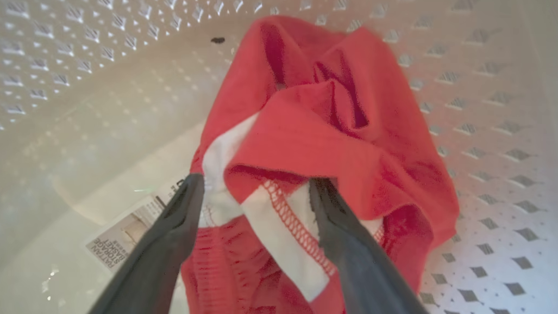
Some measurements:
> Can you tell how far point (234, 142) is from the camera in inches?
Somewhere near 4.2 in.
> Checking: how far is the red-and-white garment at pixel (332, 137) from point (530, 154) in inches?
2.8 in or so.
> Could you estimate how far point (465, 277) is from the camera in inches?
Point (465, 277) sits about 5.4 in away.
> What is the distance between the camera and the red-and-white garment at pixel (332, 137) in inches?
About 4.0 in from the camera.
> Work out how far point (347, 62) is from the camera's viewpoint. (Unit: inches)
Looks like 4.2 in.
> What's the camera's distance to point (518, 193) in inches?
It's 4.3 in away.
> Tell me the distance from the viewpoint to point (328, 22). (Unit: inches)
4.6 in or so.
